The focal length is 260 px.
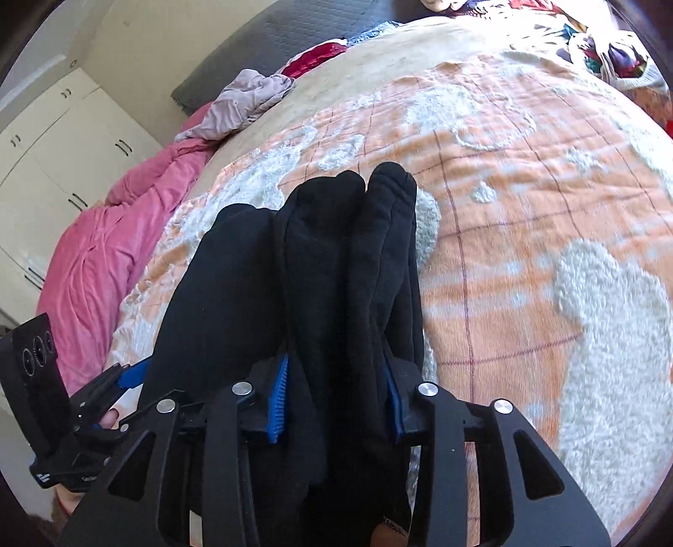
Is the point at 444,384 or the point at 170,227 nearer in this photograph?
the point at 444,384

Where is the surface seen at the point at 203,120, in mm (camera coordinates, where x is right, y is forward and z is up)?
(-590, 904, 699)

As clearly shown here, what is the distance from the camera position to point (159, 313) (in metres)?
0.357

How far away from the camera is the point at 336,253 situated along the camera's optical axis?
0.423 feet

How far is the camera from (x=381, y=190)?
0.140 meters

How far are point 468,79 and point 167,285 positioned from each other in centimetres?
59.7

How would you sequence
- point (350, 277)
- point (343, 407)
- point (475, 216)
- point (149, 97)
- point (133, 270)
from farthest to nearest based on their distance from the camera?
1. point (149, 97)
2. point (133, 270)
3. point (475, 216)
4. point (350, 277)
5. point (343, 407)

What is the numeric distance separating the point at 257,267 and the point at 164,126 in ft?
9.832

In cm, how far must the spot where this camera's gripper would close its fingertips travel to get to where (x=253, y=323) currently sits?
5.0

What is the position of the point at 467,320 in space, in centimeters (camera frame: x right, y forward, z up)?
(7.0, 12.3, -2.4)

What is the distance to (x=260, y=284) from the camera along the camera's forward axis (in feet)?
0.523

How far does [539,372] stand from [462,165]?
16.6 cm

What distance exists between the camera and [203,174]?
0.822 m

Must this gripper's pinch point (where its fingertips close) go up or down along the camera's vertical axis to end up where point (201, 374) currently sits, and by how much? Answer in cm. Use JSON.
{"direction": "down", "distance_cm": 2.1}

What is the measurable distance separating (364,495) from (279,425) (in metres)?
0.051

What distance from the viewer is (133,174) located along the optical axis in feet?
2.756

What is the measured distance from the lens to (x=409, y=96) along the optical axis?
1.005ft

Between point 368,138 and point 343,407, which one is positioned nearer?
point 343,407

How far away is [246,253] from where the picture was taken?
0.186 m

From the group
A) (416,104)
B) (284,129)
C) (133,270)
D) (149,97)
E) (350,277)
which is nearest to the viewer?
(350,277)

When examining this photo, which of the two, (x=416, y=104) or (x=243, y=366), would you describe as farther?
(x=416, y=104)

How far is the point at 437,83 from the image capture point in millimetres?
290

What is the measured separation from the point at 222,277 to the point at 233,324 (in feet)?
0.154

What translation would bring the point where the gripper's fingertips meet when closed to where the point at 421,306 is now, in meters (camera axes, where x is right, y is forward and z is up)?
(0.049, 0.013, 0.019)

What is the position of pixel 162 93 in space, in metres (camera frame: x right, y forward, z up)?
(-1.698, 1.627, 1.801)

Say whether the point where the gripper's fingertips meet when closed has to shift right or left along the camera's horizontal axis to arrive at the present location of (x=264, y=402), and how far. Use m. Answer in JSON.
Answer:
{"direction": "left", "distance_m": 0.023}
